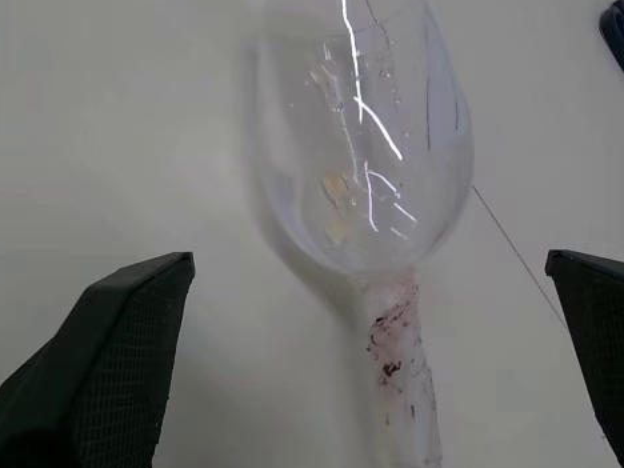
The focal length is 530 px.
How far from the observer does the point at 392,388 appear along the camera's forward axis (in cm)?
18.0

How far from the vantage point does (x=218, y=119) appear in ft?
0.64

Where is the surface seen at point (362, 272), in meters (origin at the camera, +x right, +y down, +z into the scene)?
(0.019, 0.014, 0.193)

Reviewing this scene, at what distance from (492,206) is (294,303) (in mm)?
145

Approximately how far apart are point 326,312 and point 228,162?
0.07 m

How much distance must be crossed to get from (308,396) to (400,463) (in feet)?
0.13

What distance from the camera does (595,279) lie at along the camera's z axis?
8.4cm

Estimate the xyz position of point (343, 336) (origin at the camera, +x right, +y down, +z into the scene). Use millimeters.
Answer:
(12, 38, 195)

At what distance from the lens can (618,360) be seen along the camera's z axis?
7.9cm

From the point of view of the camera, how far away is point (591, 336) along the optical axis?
3.43 inches

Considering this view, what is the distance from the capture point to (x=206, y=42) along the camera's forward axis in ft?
0.66

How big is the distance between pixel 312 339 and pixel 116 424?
0.12 metres

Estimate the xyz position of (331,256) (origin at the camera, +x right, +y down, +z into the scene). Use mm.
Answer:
(7, 8, 195)

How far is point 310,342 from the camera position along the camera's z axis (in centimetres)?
18.7

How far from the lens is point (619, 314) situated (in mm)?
78

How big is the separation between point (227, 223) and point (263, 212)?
0.01m

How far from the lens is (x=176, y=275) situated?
9.5 cm

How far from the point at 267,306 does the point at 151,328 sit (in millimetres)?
103
